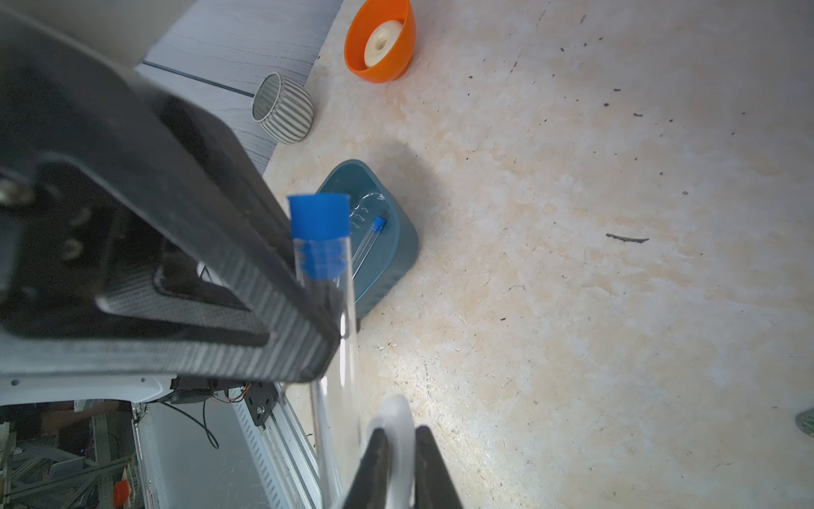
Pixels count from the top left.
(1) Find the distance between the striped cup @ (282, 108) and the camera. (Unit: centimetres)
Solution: 46.1 cm
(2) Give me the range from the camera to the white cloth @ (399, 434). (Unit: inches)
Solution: 3.5 in
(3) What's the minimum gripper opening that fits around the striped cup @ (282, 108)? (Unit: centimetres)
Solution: 10.9 cm
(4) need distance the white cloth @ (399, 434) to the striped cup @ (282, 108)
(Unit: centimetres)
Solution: 51.1 cm
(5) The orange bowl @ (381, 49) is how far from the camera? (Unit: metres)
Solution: 0.388 m
